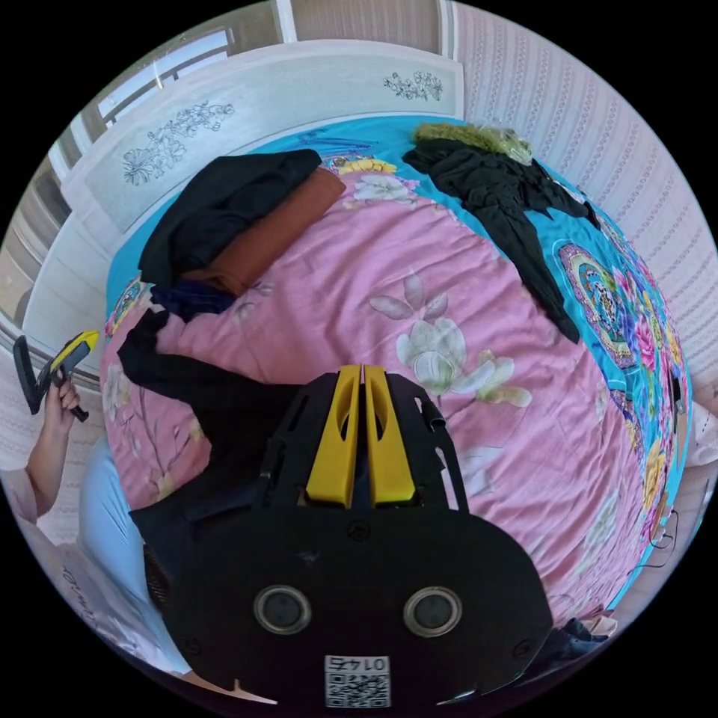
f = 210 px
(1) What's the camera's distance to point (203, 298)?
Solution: It's roughly 10.5 in from the lens.
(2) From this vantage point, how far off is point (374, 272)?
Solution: 10.3 in, roughly.
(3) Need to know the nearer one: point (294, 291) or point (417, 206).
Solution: I'd say point (294, 291).
